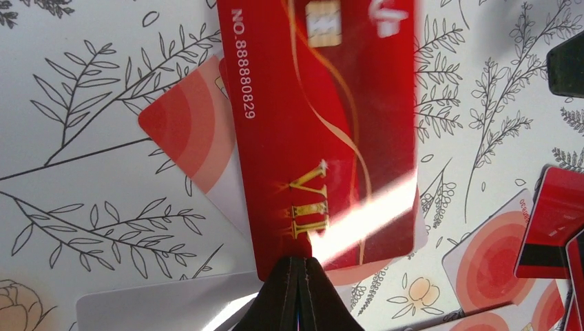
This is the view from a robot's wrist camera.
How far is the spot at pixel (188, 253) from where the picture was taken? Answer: About 88 mm
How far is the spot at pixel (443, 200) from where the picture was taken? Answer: About 117 mm
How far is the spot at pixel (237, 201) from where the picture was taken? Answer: About 89 mm
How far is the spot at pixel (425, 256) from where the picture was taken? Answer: About 119 mm
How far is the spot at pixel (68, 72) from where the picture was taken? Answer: About 70 mm
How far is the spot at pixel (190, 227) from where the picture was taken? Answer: About 86 mm
